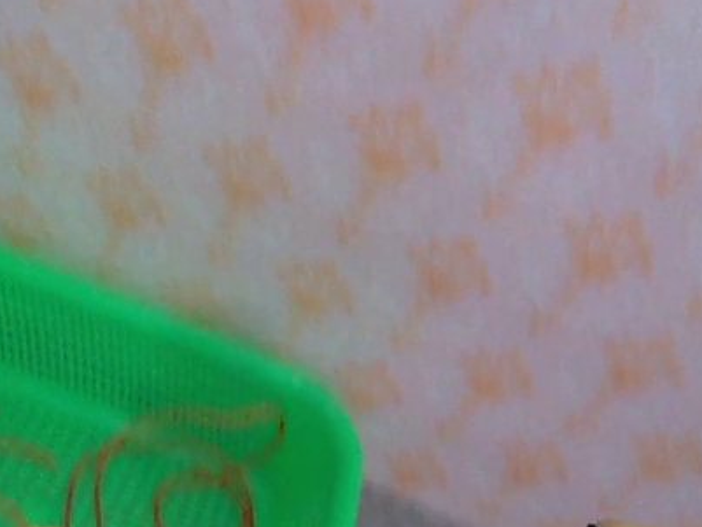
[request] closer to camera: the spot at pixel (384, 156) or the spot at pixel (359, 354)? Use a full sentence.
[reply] Comparing the spot at pixel (384, 156) and the spot at pixel (359, 354), the smaller distance from the camera belongs to the spot at pixel (384, 156).
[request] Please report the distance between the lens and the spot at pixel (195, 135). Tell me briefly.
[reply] The spot at pixel (195, 135) sits 42.7 cm from the camera.
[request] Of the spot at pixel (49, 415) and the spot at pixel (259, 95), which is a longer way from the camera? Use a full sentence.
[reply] Of the spot at pixel (49, 415) and the spot at pixel (259, 95), the more remote from the camera is the spot at pixel (49, 415).
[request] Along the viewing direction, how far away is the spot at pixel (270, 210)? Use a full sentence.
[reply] The camera is separated from the spot at pixel (270, 210) by 44.8 cm.
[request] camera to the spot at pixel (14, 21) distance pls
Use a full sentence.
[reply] The photo places the spot at pixel (14, 21) at a depth of 40.5 cm.
